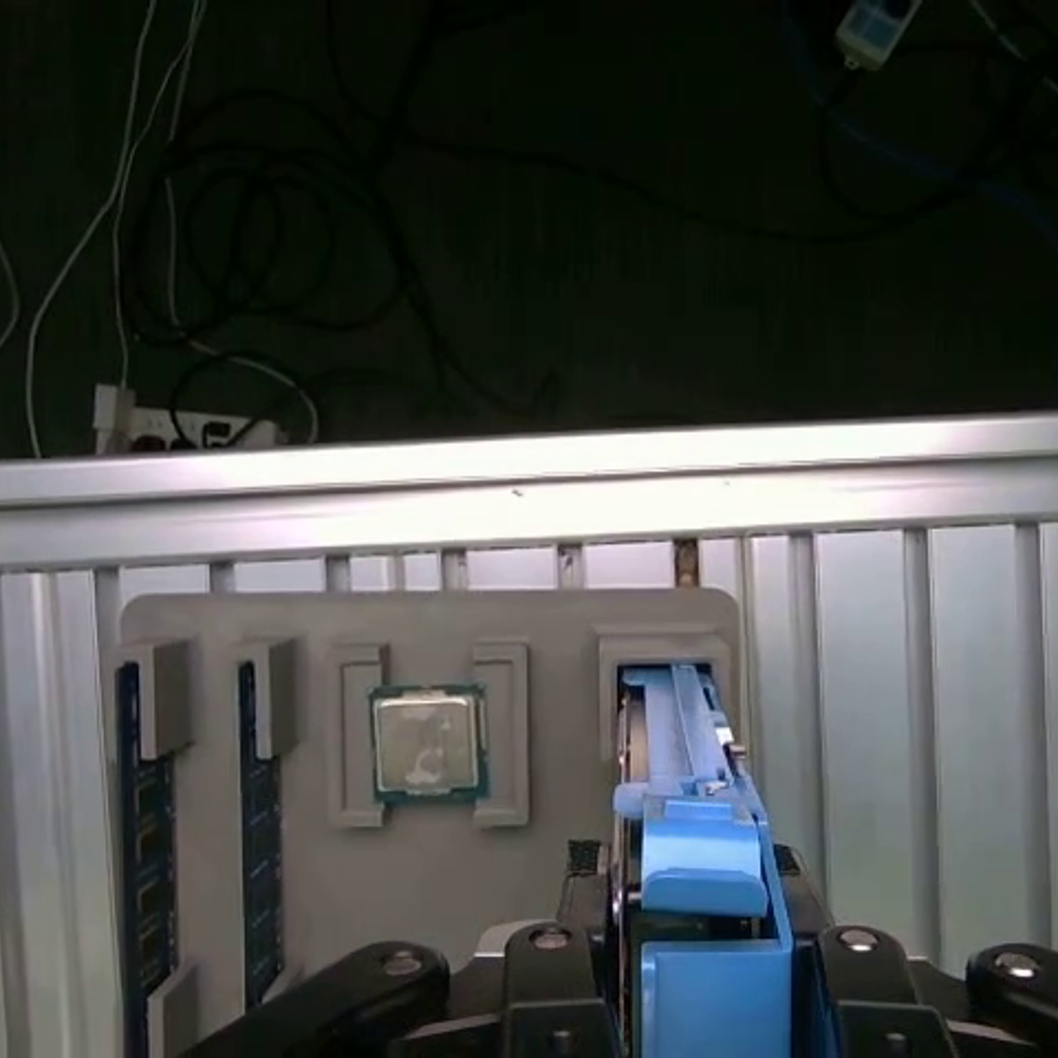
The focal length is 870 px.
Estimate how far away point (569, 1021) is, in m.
0.090
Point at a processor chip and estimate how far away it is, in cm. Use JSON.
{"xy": [428, 743], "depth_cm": 28.3}
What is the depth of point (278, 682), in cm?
28.0
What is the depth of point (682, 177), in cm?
112.0
